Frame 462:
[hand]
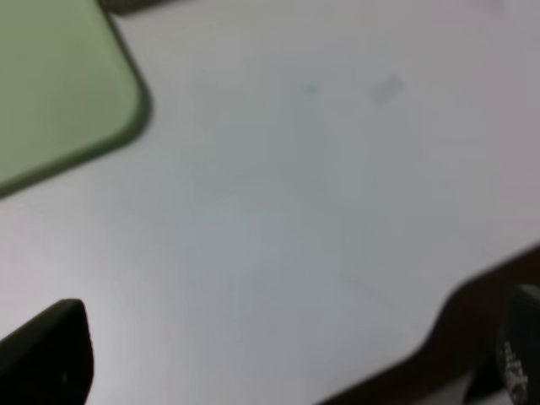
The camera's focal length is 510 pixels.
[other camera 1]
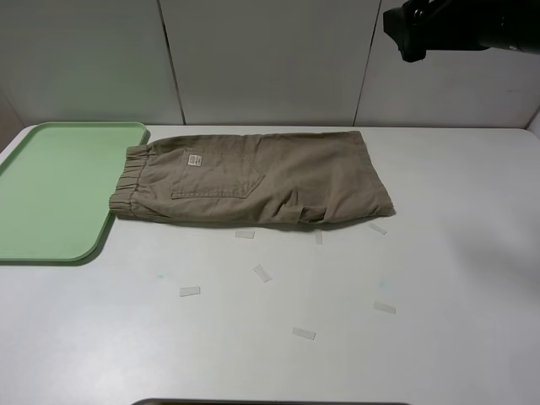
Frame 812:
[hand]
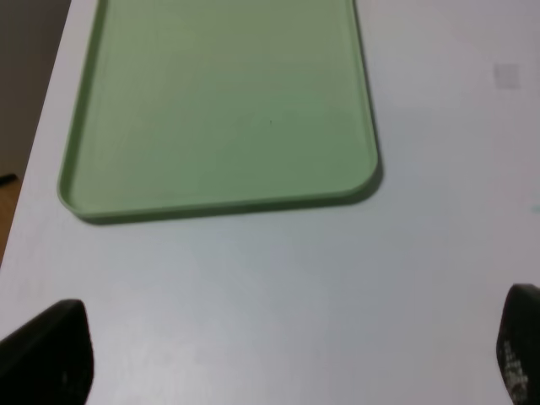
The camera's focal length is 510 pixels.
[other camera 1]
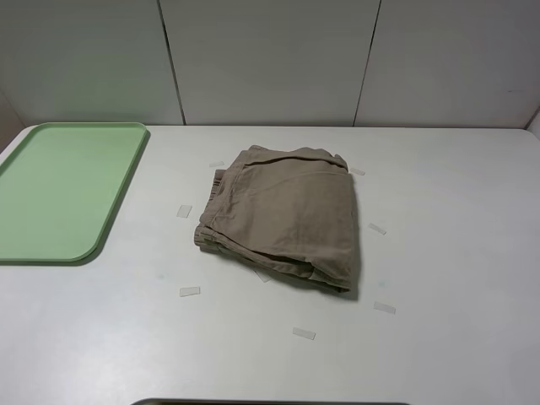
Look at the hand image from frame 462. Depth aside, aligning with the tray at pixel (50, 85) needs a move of 151 millimetres left and 15 millimetres up.
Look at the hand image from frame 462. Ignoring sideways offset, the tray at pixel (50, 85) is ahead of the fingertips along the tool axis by 249 millimetres.
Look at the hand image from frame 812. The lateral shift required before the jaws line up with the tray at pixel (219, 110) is 49 millimetres left.
